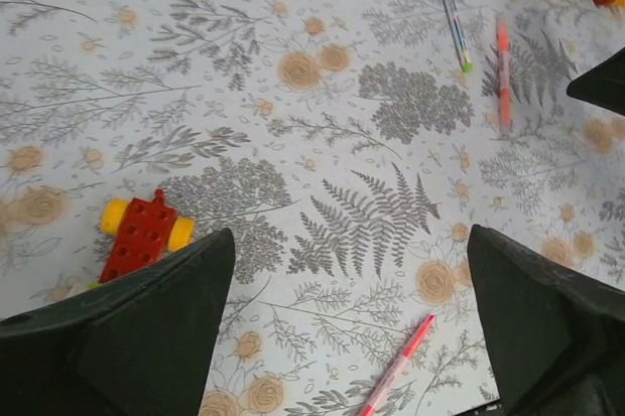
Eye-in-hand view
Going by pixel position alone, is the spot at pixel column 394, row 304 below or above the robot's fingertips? below
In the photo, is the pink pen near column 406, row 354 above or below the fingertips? below
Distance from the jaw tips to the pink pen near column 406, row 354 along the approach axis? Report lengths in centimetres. 4.4 cm
